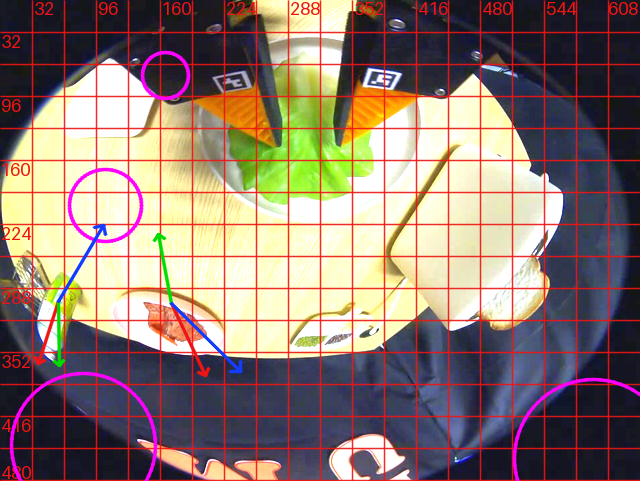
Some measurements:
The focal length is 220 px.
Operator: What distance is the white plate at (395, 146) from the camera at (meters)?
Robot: 0.191 m
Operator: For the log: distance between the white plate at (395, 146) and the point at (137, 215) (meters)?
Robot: 0.283 m
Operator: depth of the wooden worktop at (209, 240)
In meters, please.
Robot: 0.223 m
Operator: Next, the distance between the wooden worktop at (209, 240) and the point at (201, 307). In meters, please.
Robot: 0.149 m
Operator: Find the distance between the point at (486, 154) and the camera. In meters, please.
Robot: 0.179 m
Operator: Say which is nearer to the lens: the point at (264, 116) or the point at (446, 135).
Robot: The point at (264, 116)
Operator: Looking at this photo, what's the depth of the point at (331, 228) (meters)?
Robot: 0.263 m
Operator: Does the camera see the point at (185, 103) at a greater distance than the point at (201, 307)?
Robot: No
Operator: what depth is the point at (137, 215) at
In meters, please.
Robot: 0.172 m
